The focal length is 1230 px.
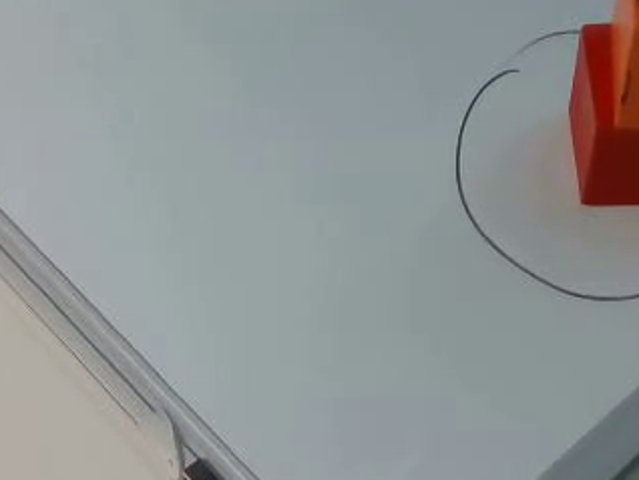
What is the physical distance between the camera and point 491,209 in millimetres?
483

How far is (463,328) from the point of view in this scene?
0.453 metres

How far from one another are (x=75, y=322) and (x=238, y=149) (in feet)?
0.330

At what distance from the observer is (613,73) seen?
438 millimetres

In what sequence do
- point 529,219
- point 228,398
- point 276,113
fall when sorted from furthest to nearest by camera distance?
1. point 276,113
2. point 529,219
3. point 228,398

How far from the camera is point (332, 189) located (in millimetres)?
498

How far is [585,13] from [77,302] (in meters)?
0.253

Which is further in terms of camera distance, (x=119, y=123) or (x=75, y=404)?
(x=119, y=123)

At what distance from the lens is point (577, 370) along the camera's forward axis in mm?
438

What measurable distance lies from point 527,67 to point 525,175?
2.35 inches

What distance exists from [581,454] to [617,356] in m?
0.042

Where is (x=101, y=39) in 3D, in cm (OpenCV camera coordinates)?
(-9.9, -9.1, 56.2)

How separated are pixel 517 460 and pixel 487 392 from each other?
0.092 feet

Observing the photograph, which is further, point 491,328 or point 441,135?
point 441,135

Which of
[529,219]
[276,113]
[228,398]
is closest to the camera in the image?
[228,398]

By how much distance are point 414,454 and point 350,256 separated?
0.089 m

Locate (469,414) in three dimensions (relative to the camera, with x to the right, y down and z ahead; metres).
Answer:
(0.053, 0.062, 0.432)

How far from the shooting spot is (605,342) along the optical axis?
0.444 metres

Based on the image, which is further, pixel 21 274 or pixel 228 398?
pixel 21 274

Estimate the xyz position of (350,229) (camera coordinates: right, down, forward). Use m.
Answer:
(0.012, -0.004, 0.484)

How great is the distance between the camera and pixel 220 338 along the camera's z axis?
461 mm

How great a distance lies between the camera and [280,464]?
0.428 metres

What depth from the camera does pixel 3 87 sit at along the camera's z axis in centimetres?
55.0
